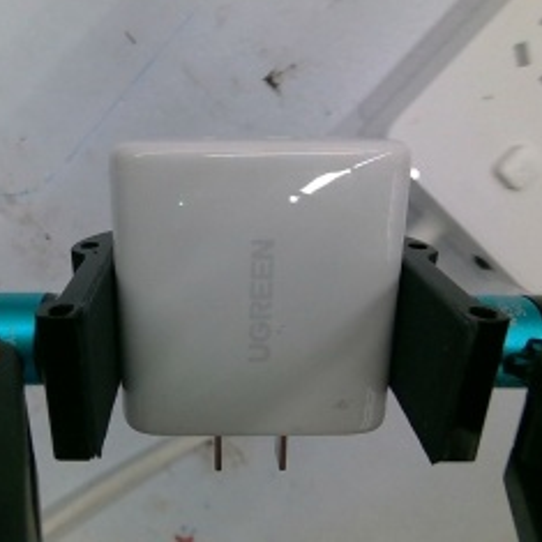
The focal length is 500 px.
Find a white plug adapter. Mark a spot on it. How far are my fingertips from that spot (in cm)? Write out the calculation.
Where the fingertips would meet: at (245, 298), depth ≈ 11.4 cm
White plug adapter: at (259, 224), depth ≈ 8.2 cm
Ahead = object depth − fingertip depth = 8.2 − 11.4 = -3.2 cm
Right of the fingertips ≈ 0.0 cm
Down from the fingertips ≈ -1.4 cm
Total distance = √(ahead² + right² + down²) = √((-3.2)² + 0.0² + (-1.4)²) = 3.5 cm
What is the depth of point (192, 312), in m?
0.086
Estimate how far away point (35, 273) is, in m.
0.211
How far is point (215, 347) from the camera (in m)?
0.088
